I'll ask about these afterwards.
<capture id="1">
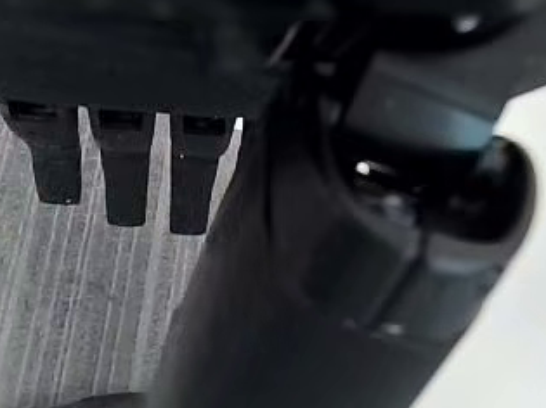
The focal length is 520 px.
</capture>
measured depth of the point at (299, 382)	6.1 centimeters
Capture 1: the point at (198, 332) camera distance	6.6 centimeters
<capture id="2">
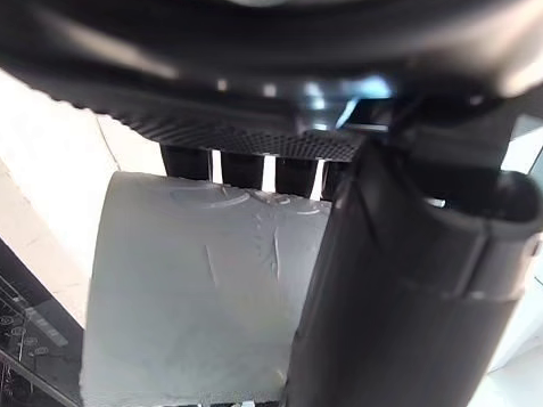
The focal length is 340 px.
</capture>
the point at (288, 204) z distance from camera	10.6 centimeters
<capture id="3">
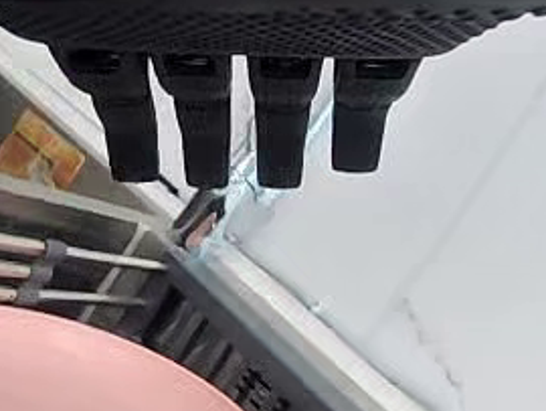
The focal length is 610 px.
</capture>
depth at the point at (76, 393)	34.4 centimeters
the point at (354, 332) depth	59.0 centimeters
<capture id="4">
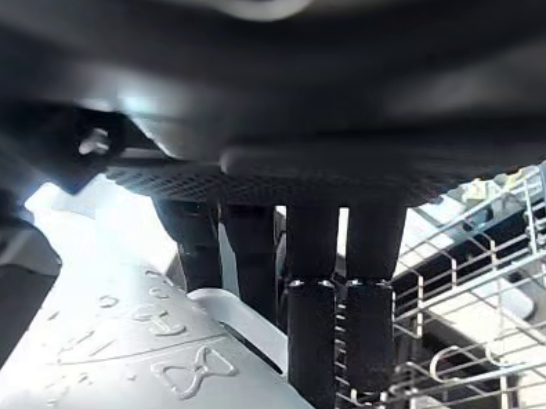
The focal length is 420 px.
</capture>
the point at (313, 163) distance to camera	6.6 centimeters
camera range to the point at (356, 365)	12.5 centimeters
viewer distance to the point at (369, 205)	9.5 centimeters
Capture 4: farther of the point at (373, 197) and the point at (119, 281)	the point at (119, 281)
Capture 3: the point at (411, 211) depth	57.5 centimeters
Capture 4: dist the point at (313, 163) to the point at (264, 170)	0.8 centimeters
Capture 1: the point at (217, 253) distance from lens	6.5 centimeters
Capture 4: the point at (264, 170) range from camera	6.8 centimeters
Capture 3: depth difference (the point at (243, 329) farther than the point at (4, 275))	8.4 centimeters
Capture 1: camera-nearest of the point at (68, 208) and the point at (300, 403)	the point at (300, 403)
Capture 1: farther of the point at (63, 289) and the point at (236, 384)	the point at (63, 289)
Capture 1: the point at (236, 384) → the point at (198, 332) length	0.8 centimeters
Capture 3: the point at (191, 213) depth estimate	52.0 centimeters
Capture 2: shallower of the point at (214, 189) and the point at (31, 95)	the point at (214, 189)
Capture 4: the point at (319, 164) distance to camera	6.6 centimeters
